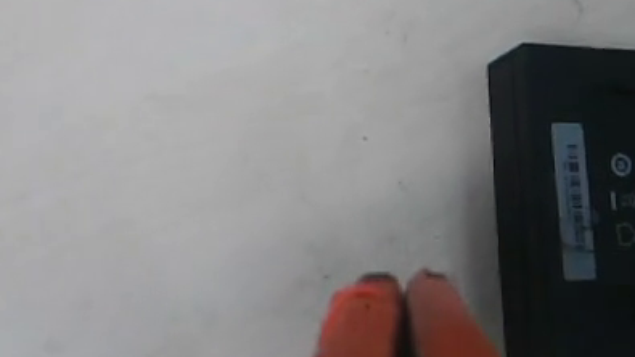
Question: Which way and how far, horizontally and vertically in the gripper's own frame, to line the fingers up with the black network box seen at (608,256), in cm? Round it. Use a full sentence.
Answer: The alignment correction needed for the black network box seen at (608,256) in the tool frame is 5 centimeters right and 3 centimeters down.

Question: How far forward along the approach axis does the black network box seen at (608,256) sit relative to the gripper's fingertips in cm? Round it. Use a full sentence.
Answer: For the fingertips to be even with the black network box seen at (608,256), the arm must advance 7 centimeters.

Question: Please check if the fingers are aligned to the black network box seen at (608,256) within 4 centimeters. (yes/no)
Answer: No.

